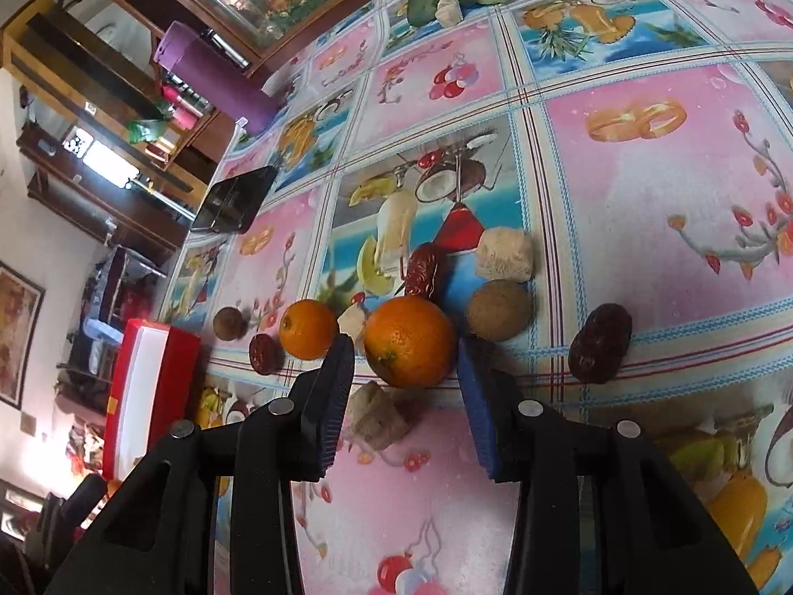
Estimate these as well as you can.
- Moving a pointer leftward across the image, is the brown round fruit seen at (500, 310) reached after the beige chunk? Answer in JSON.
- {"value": "no"}
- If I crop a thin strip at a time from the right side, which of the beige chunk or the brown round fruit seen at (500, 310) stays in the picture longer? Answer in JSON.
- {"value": "the beige chunk"}
